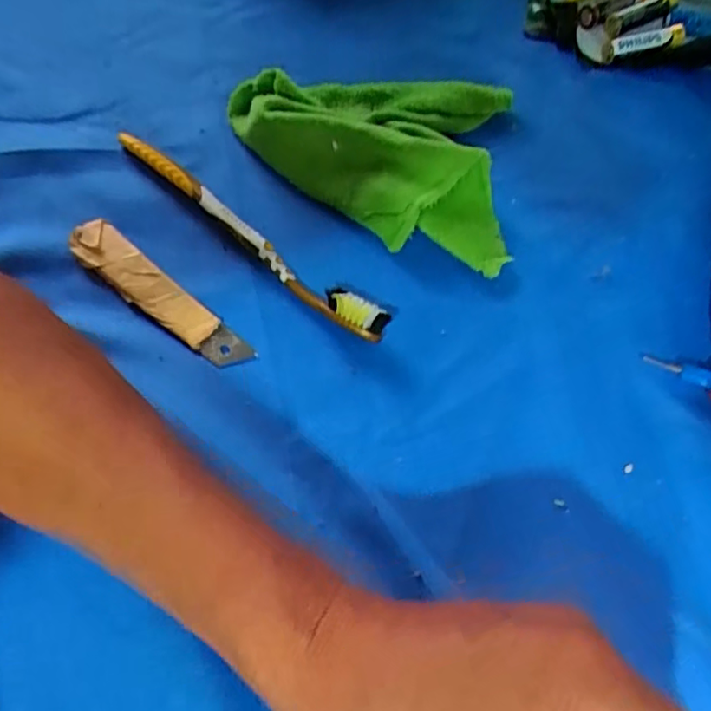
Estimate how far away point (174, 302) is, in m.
0.292
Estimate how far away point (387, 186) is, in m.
0.305
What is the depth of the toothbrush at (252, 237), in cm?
30.6
